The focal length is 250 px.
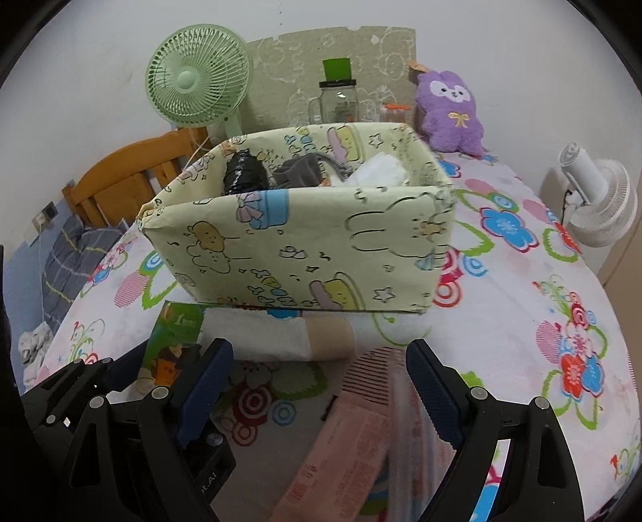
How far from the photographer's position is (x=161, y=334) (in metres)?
0.134

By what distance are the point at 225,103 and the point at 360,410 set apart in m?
0.479

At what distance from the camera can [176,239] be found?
0.136m

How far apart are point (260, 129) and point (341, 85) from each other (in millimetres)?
284

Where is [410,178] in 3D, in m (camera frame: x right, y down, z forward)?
(0.067, -0.071, 0.163)

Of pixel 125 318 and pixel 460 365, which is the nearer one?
pixel 460 365

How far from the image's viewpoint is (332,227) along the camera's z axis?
0.393 feet

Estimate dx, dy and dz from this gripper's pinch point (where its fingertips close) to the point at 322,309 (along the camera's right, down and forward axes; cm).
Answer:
(0.1, -1.1, 5.2)

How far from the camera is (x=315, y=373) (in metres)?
0.149

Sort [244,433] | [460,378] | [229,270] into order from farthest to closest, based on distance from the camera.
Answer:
[229,270], [244,433], [460,378]

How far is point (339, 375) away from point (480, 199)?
28.5 cm

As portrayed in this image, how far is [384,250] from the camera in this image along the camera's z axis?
129mm

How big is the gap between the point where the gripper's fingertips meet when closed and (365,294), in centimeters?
4.6

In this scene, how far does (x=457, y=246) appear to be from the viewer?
210 millimetres

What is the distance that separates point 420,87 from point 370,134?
0.349m

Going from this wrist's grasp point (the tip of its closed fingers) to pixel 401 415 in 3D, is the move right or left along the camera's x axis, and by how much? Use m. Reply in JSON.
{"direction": "right", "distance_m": 0.042}

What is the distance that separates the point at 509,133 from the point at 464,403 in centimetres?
72.2

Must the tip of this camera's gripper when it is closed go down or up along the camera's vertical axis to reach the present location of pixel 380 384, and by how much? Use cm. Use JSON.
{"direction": "down", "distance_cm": 3.0}

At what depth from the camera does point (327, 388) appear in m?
0.141

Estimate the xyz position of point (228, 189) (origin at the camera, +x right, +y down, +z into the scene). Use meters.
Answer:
(-0.089, -0.085, 0.223)

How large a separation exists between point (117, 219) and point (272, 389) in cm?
109.7

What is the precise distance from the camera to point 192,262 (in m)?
0.150

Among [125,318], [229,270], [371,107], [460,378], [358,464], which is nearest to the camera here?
[460,378]

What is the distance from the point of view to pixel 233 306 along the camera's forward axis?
19.2 centimetres

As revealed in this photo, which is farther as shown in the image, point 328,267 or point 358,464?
point 328,267

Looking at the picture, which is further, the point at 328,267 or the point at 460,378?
the point at 328,267

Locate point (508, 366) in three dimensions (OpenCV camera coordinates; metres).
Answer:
(0.130, 0.063, 0.125)
